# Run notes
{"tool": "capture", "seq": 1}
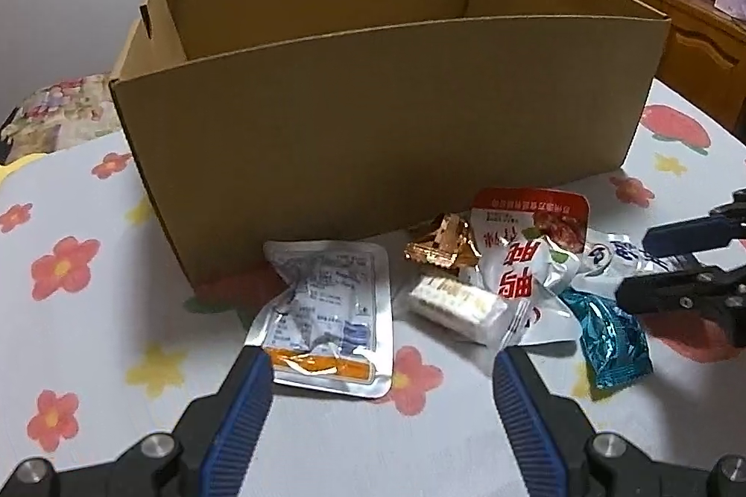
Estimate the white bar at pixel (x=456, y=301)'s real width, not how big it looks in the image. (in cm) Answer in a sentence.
It's about 2.2 cm across.
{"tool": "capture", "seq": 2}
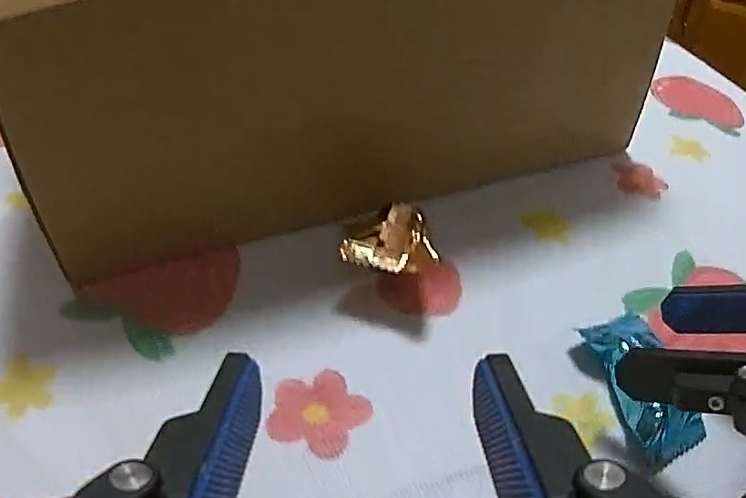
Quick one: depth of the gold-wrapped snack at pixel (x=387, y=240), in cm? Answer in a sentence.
The gold-wrapped snack at pixel (x=387, y=240) sits about 20.9 cm away.
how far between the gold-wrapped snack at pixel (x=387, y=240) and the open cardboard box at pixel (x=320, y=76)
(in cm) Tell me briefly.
Roughly 6.6 cm in a straight line.
